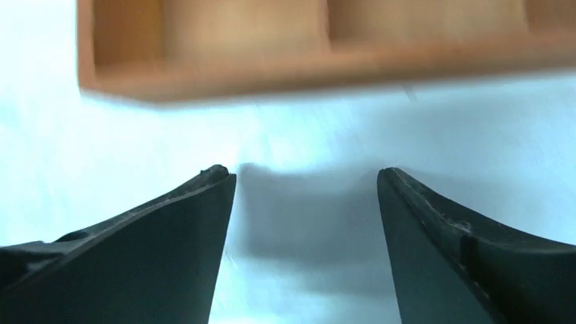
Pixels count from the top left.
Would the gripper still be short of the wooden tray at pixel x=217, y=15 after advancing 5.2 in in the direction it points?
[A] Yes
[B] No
[B] No
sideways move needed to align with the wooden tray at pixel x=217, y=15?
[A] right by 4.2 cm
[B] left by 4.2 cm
[B] left by 4.2 cm
